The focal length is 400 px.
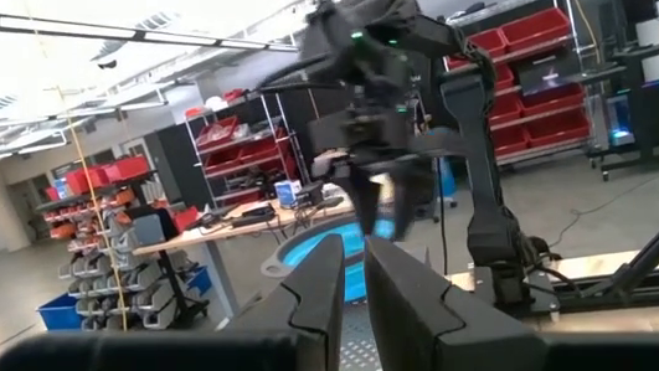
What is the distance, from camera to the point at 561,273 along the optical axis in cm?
73.6

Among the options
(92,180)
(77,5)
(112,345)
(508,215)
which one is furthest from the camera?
(77,5)

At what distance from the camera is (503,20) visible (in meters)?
3.851

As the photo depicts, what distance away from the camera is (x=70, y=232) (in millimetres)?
3016

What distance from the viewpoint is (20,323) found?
389.0cm

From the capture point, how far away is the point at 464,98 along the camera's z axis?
0.639 meters

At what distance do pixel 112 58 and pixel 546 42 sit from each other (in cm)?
464.9

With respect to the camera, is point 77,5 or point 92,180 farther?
point 77,5

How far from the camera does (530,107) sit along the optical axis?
12.821 ft

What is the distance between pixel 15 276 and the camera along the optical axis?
504.2 centimetres

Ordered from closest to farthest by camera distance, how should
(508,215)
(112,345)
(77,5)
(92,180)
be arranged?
(112,345) → (508,215) → (92,180) → (77,5)

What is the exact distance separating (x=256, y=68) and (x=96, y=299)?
331.2cm

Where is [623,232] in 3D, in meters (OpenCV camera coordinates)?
(1.791, 0.287, 2.473)

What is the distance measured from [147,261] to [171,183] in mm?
2718

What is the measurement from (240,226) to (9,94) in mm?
3999

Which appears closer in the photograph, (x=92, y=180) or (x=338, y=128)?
(x=338, y=128)

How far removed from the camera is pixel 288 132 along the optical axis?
4735 mm

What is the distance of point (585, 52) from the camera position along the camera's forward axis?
140.37 inches

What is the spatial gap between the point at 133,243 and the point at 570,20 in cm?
403.8

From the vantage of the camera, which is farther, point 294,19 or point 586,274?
point 294,19

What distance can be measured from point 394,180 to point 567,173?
396.8 cm

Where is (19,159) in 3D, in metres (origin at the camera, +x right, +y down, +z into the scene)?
(-3.892, -0.328, 4.877)

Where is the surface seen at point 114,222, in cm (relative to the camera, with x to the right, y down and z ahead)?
(-145.6, 25.2, 266.7)
